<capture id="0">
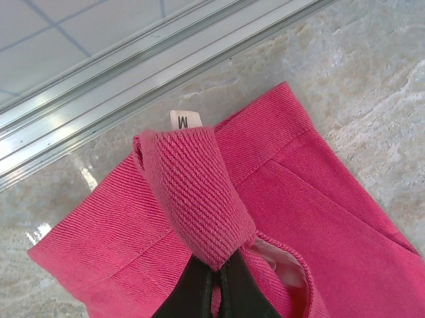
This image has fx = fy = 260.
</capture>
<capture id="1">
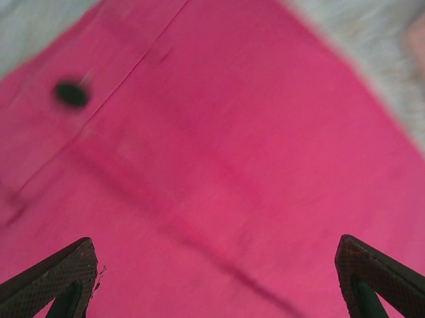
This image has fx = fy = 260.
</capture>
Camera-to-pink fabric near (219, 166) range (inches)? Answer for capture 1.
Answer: Approximately 8.5 inches.
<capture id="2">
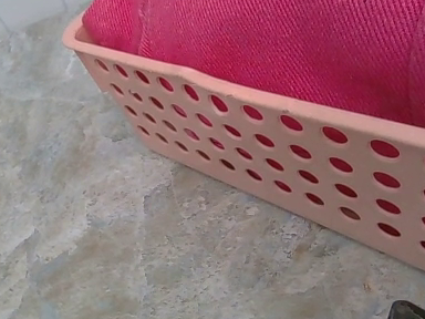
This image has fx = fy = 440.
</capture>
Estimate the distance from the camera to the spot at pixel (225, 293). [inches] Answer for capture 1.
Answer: Approximately 8.7 inches.
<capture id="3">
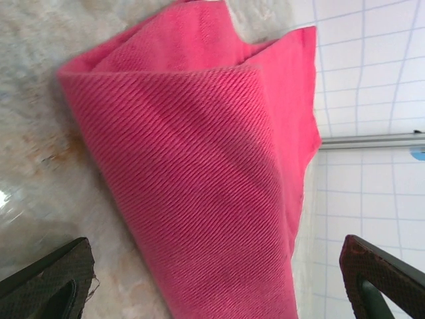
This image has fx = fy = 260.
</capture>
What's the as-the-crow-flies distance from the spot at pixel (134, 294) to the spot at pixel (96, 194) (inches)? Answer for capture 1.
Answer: Approximately 3.2 inches.
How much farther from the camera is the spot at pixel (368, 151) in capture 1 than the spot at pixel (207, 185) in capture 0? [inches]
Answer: 7.4 inches.
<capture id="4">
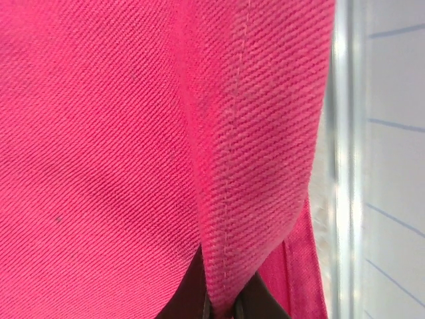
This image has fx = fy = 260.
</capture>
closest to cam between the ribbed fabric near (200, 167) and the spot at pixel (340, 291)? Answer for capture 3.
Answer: The ribbed fabric near (200, 167).
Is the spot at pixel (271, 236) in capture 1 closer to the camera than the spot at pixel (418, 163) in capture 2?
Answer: Nope.
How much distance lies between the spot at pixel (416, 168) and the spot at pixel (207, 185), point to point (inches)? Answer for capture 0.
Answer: Approximately 8.8 inches.
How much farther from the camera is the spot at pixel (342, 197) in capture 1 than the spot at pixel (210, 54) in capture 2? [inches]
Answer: 3.9 inches.
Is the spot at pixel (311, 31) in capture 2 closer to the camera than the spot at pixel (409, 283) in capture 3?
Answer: Nope.
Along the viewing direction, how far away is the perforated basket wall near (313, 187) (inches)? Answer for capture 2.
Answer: Approximately 6.7 inches.
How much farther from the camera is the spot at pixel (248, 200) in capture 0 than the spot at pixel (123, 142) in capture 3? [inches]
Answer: 4.3 inches.
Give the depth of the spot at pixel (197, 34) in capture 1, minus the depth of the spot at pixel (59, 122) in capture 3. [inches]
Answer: 4.6 inches.
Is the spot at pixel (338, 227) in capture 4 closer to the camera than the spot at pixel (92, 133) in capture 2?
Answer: Yep.
